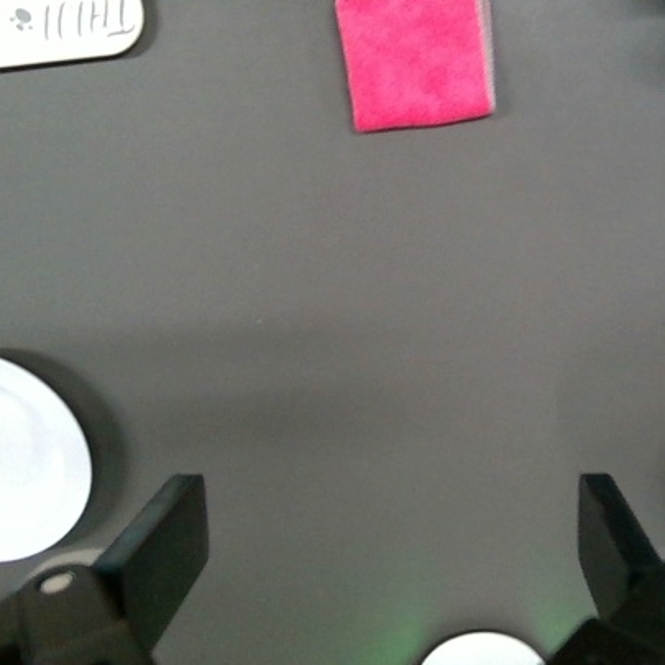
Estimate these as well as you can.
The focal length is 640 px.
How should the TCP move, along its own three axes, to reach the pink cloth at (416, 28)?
0.8 cm right, then 21.7 cm up, then 38.1 cm forward
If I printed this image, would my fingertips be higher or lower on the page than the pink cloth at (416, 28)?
lower
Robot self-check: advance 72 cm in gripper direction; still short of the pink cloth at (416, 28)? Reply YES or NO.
NO
